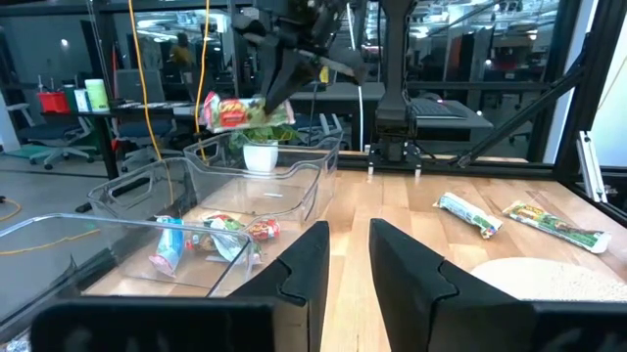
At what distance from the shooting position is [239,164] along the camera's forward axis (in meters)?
0.74

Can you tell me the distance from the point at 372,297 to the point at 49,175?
15.131ft

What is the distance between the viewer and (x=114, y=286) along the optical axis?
1.209 ft

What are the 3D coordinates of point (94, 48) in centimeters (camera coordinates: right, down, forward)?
(-274.3, -162.7, 387.7)

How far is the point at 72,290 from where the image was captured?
0.35 m

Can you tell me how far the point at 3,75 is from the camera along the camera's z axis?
169.06 inches

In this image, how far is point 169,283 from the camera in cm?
37.4

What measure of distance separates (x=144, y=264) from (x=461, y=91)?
10.411ft

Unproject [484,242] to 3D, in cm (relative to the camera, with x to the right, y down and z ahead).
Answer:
(24.3, 9.0, 45.5)

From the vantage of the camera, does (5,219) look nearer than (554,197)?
No

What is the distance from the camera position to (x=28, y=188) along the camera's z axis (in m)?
3.31

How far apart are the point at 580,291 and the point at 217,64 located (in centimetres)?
375.5

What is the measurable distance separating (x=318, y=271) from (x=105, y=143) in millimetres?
3126

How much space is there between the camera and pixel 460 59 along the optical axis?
3.15 m

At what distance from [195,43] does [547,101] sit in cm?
383.6

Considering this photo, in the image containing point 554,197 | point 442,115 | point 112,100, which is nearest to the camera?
point 554,197

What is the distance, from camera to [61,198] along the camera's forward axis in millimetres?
3028

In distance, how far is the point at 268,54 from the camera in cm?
38.1

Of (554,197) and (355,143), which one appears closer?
(554,197)

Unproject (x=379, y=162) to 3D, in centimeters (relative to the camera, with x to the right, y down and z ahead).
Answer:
(15.1, -4.0, 75.6)

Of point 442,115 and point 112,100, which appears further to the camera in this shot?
point 112,100

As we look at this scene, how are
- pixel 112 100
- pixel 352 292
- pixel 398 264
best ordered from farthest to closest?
pixel 112 100
pixel 352 292
pixel 398 264

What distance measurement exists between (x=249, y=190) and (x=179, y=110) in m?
1.74
